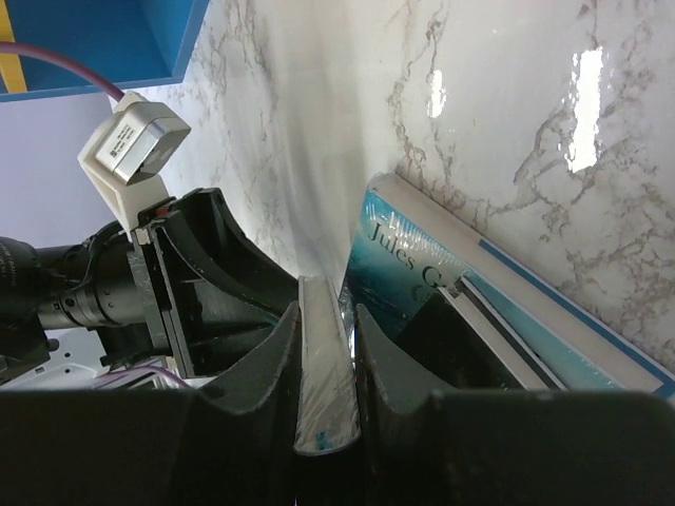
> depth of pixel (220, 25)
It's 31 cm away.
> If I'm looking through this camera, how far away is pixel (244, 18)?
Somewhere near 29 cm.
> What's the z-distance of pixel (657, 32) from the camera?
12 cm or so.
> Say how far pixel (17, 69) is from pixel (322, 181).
roughly 25 cm
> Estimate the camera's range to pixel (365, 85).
It's 22 cm away.
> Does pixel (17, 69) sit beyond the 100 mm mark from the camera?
Yes
